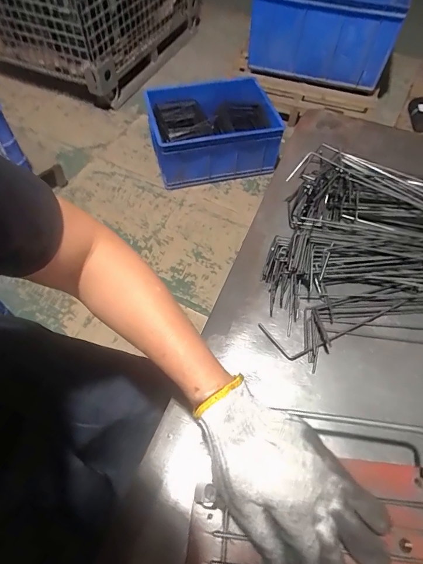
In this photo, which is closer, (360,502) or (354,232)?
(360,502)

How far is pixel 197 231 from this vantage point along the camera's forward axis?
142.9 cm

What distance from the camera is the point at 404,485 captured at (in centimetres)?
32.1

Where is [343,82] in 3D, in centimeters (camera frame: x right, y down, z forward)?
(68.1, -103.5, 180.2)

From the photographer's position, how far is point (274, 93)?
1835mm

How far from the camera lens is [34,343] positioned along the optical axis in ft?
1.556

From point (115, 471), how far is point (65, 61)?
1874 millimetres

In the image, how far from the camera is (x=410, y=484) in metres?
0.320

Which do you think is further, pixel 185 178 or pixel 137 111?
pixel 137 111

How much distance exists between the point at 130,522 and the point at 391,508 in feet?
0.770

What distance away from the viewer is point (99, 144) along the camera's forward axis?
1.739 metres

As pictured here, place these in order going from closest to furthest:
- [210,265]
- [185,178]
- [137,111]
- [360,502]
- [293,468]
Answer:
1. [293,468]
2. [360,502]
3. [210,265]
4. [185,178]
5. [137,111]

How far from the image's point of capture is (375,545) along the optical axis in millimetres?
292

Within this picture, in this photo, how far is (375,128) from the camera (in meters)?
0.640

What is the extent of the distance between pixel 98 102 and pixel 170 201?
754mm

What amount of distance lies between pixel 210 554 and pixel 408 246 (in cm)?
40.6

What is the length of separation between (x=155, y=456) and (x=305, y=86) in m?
1.933

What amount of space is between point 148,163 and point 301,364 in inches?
56.83

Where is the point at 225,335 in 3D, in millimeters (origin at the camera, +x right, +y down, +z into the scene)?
(17, 64, 420)

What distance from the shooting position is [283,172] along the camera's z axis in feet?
1.821

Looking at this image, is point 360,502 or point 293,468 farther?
point 360,502

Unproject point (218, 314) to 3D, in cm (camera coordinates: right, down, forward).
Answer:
(0.8, 4.1, 43.9)

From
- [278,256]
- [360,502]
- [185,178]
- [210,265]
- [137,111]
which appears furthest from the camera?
[137,111]
